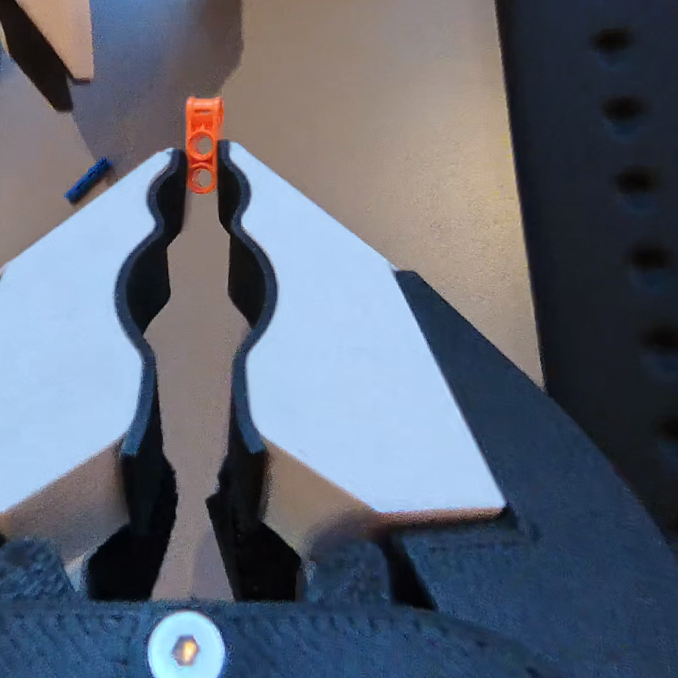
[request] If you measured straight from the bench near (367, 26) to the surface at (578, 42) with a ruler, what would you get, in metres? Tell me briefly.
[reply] The 3D distance between the bench near (367, 26) and the surface at (578, 42) comes to 0.073 metres.
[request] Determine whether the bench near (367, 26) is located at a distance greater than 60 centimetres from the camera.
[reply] nope
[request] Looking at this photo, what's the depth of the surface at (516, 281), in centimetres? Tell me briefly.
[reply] The camera is separated from the surface at (516, 281) by 21.5 centimetres.
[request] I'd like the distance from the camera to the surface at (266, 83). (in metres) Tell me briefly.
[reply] The camera sees the surface at (266, 83) at a depth of 0.233 metres.
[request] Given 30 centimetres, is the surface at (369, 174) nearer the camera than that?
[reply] yep
